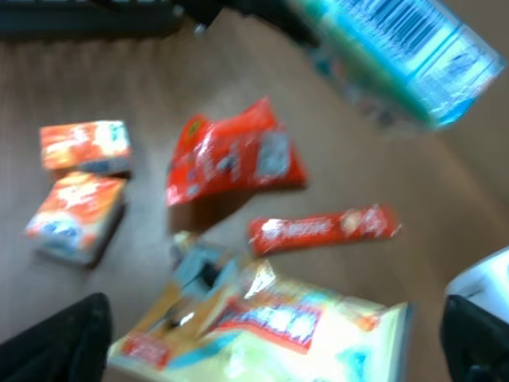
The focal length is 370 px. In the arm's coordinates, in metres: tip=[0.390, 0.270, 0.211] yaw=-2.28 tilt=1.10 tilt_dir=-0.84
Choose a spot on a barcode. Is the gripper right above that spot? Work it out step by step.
Barcode: pixel (382, 0)
Going straight down, the gripper lands: below the image
Offset right in the image ≈ 0.013 m
Offset up in the image ≈ 0.060 m
Image right, in the arm's axes = (cos(yaw), sin(yaw)) = (cos(-2.28), sin(-2.28)) = (-0.651, -0.759)
Image up, in the arm's axes = (-sin(yaw), cos(yaw)) = (0.759, -0.651)
Move = offset right × image right + offset up × image up = 0.013 × (-0.651, -0.759) + 0.060 × (0.759, -0.651) = (0.037, -0.049) m
New position = tip + move = (0.390, 0.270) + (0.037, -0.049) = (0.427, 0.221) m
Distance to move = √(0.037² + (-0.049)²) = 0.061 m
Lined up (within 0.02 m)? 0.061 ≥ 0.02, so no
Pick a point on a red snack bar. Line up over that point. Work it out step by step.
Red snack bar: pixel (276, 234)
Going straight down, the gripper lands: below the image
Offset right in the image ≈ 0.051 m
Offset up in the image ≈ 0.139 m
Image right, in the arm's axes = (cos(yaw), sin(yaw)) = (cos(-2.28), sin(-2.28)) = (-0.651, -0.759)
Image up, in the arm's axes = (-sin(yaw), cos(yaw)) = (0.759, -0.651)
Move = offset right × image right + offset up × image up = 0.051 × (-0.651, -0.759) + 0.139 × (0.759, -0.651) = (0.072, -0.129) m
New position = tip + move = (0.390, 0.270) + (0.072, -0.129) = (0.462, 0.141) m
Distance to move = √(0.072² + (-0.129)²) = 0.148 m
Lined up before moving (within 0.02 m)? 0.148 ≥ 0.02, so no
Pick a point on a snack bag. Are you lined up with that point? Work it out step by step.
Snack bag: pixel (237, 154)
Going straight down, the gripper lands: below the image
Offset right in the image ≈ 0.003 m
Offset up in the image ≈ 0.196 m
Image right, in the arm's axes = (cos(yaw), sin(yaw)) = (cos(-2.28), sin(-2.28)) = (-0.651, -0.759)
Image up, in the arm's axes = (-sin(yaw), cos(yaw)) = (0.759, -0.651)
Move = offset right × image right + offset up × image up = 0.003 × (-0.651, -0.759) + 0.196 × (0.759, -0.651) = (0.147, -0.130) m
New position = tip + move = (0.390, 0.270) + (0.147, -0.130) = (0.537, 0.140) m
Distance to move = √(0.147² + (-0.130)²) = 0.196 m
Lined up (within 0.02 m)? 0.196 ≥ 0.02, so no
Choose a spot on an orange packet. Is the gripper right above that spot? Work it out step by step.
Orange packet: pixel (86, 147)
Going straight down, the gripper lands: below the image
Offset right in the image ≈ -0.136 m
Offset up in the image ≈ 0.198 m
Image right, in the arm's axes = (cos(yaw), sin(yaw)) = (cos(-2.28), sin(-2.28)) = (-0.651, -0.759)
Image up, in the arm's axes = (-sin(yaw), cos(yaw)) = (0.759, -0.651)
Move = offset right × image right + offset up × image up = -0.136 × (-0.651, -0.759) + 0.198 × (0.759, -0.651) = (0.239, -0.026) m
New position = tip + move = (0.390, 0.270) + (0.239, -0.026) = (0.629, 0.244) m
Distance to move = √(0.239² + (-0.026)²) = 0.240 m
Lined up (within 0.02 m)? 0.240 ≥ 0.02, so no
